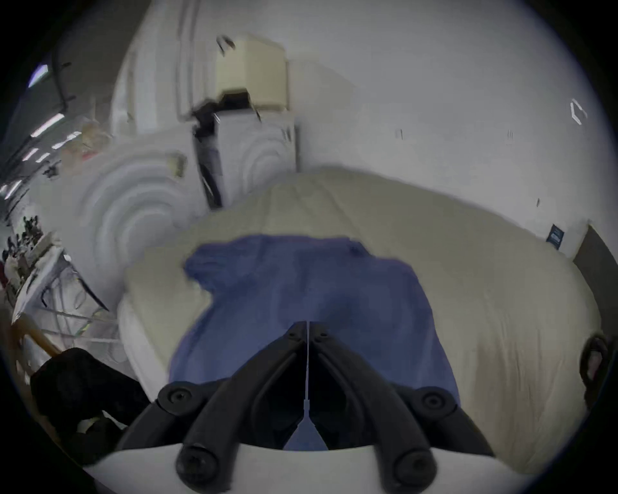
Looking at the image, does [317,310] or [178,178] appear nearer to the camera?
[317,310]

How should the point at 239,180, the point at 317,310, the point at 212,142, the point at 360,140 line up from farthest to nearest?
the point at 360,140, the point at 239,180, the point at 212,142, the point at 317,310

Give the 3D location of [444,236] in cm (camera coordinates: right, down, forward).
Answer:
(37.4, -3.2, 41.4)

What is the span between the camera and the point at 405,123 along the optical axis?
723 mm

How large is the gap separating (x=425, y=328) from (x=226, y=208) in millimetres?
604

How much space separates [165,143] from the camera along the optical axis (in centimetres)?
38.4

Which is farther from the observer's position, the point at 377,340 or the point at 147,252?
the point at 147,252

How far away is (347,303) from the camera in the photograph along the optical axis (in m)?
0.271

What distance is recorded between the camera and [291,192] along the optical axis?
63.1 cm

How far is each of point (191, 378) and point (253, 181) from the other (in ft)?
2.601

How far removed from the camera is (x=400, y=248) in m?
0.375

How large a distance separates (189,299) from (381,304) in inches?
12.81

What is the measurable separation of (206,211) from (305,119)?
2.786 feet

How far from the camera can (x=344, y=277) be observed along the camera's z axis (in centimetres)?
31.3

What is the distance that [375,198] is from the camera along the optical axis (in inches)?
23.75

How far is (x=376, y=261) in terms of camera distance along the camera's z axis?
1.112ft

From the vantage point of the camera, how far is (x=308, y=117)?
3.143 feet

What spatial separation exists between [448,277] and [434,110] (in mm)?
877

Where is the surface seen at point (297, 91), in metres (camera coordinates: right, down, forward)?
(-0.073, -0.988, 0.873)

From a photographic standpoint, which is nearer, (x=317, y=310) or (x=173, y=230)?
(x=317, y=310)

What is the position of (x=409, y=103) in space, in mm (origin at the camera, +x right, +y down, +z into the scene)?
(511, -739, 647)

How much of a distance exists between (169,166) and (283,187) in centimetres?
42.7

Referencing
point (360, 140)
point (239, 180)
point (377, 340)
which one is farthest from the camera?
point (360, 140)
